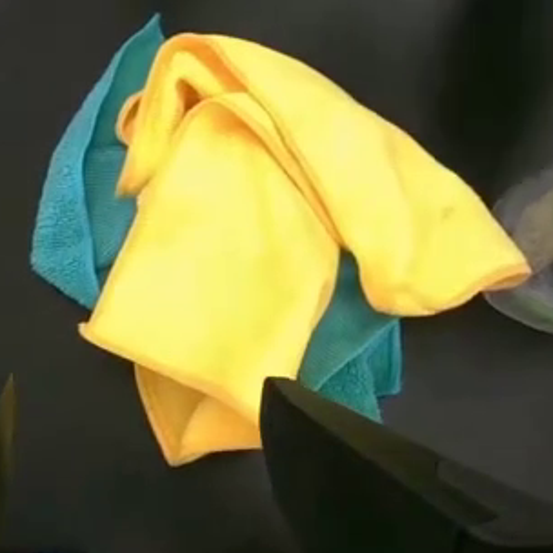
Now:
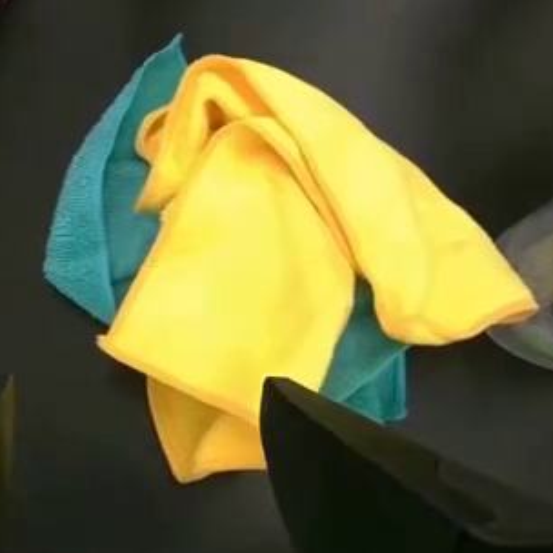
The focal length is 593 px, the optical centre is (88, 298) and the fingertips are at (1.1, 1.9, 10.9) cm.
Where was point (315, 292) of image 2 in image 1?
[293, 268]
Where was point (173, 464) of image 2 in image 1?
[165, 449]
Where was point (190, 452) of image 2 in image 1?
[178, 435]
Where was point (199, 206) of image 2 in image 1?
[173, 188]
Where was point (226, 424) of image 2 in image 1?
[211, 407]
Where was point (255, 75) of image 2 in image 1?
[227, 50]
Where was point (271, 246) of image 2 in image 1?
[248, 224]
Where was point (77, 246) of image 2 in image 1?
[61, 236]
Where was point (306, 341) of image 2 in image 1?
[285, 318]
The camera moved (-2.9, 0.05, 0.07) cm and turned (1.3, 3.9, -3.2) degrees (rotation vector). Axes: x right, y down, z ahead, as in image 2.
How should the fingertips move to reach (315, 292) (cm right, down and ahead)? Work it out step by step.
In image 1: (293, 268)
Lens distortion: small
With the camera's turn undone = (293, 268) rotated by (-1.3, -3.9, 3.2) degrees = (250, 292)
Shift in x = 250 - 315 = -65 px
Pixels from centre = 250 - 88 = 162 px
Depth = (focal length * move right - pixels from centre * move ahead) / shift = (593 * (-2.9) - 162 * 0.07) / (-65) = (-1719.7 - 11.34) / (-65) = -1731.04 / (-65) = 26.6 cm
Right of the camera = (x - centre x) * depth / focal length = (315 - 88) * 26.6 / 593 = 10.2 cm
Down from the camera = (y - centre y) * depth / focal length = (292 - 298) * 26.6 / 593 = -0.3 cm
From the fingertips = (right, down, depth) - fingertips = (10.2, -0.3, 26.6) - (1.1, 1.9, 10.9) = (9.1, -2.2, 15.7) cm
Would closing now pinch that exact spot? no
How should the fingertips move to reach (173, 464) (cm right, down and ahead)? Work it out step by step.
In image 1: (165, 449)
Lens distortion: small
With the camera's turn undone = (165, 449) rotated by (-1.3, -3.9, 3.2) degrees = (116, 465)
Shift in x = 116 - 173 = -57 px
Pixels from centre = 116 - 88 = 28 px
Depth = (focal length * move right - pixels from centre * move ahead) / shift = (593 * (-2.9) - 28 * 0.07) / (-57) = (-1719.7 - 1.96) / (-57) = -1721.66 / (-57) = 30.2 cm
Right of the camera = (x - centre x) * depth / focal length = (173 - 88) * 30.2 / 593 = 4.3 cm
Down from the camera = (y - centre y) * depth / focal length = (464 - 298) * 30.2 / 593 = 8.5 cm
From the fingertips = (right, down, depth) - fingertips = (4.3, 8.5, 30.2) - (1.1, 1.9, 10.9) = (3.2, 6.6, 19.3) cm
Would closing now pinch that exact spot? no
